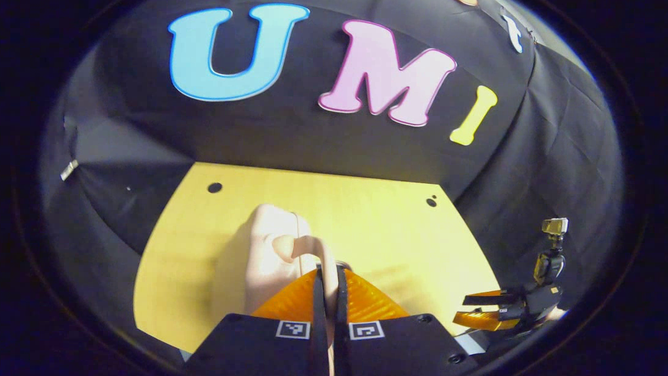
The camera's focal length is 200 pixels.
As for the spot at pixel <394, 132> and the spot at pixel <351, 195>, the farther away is the spot at pixel <351, 195>.
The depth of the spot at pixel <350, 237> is 566mm.
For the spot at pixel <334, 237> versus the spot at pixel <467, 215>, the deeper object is the spot at pixel <467, 215>.
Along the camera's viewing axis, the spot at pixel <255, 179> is 679mm out.
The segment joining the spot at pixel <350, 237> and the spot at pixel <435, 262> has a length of 300mm.
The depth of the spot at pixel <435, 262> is 531mm.
